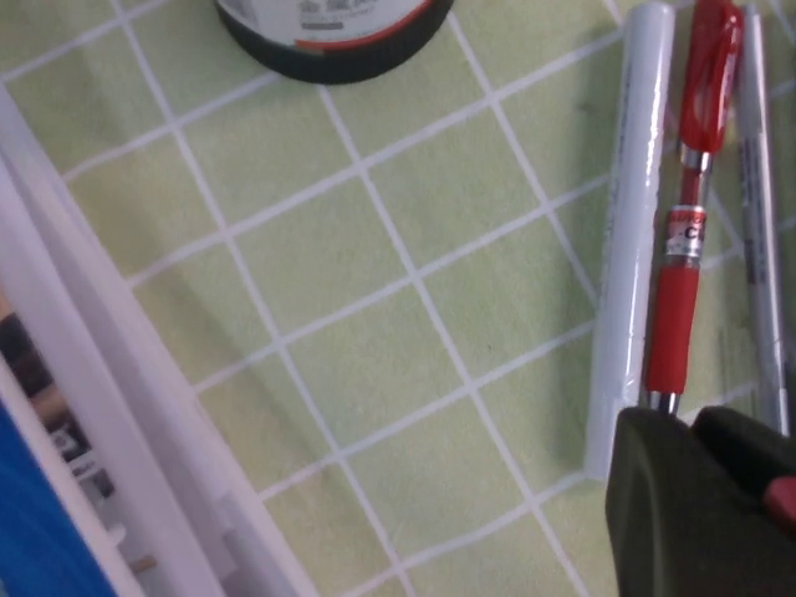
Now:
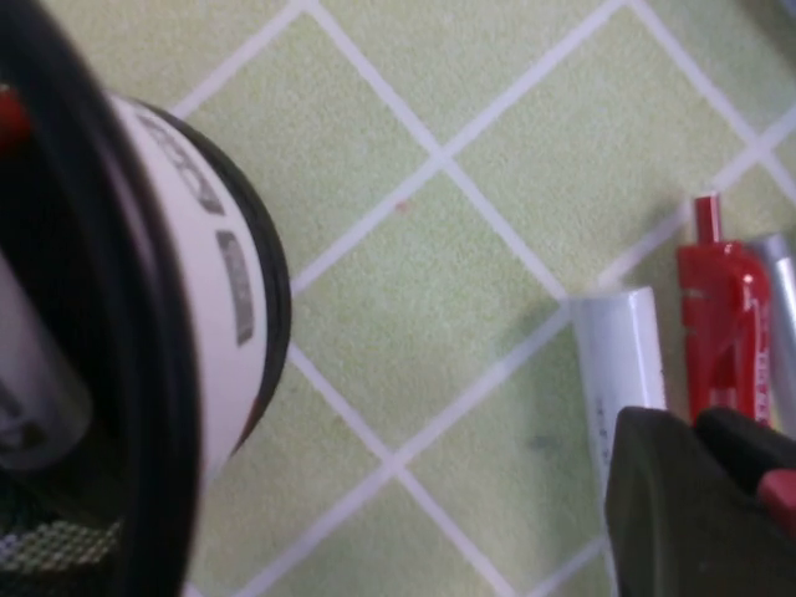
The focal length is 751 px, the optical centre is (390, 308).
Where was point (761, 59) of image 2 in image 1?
out of view
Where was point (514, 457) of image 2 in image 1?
[567, 112]
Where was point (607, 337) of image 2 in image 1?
[643, 30]
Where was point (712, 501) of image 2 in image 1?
on the gripper
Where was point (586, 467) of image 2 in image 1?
[611, 129]
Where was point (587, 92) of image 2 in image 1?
out of view
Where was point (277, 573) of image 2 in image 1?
[405, 146]
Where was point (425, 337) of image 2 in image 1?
[531, 27]
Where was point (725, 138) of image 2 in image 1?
out of view
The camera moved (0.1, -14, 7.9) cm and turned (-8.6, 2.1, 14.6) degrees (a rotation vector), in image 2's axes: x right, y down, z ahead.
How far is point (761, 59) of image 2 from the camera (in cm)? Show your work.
In image 1: out of view, so can't triangulate
Estimated depth ~ 14.8 cm
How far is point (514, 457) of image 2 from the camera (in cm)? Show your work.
In image 1: (567, 112)
Lens distortion: small
Corrected for the turn = (567, 112) rotated by (8.6, -2.1, -14.6) degrees = (475, -49)
Disparity in y = -49 - 457 = -506 px
Pixels from centre = -49 - 308 = -357 px
Depth = (focal length * move down - pixels from centre * move ahead) / disparity = (751 * (-14) - (-357) * 7.9) / (-506) = (-10514 - (-2820.3)) / (-506) = -7693.7 / (-506) = 15.2 cm
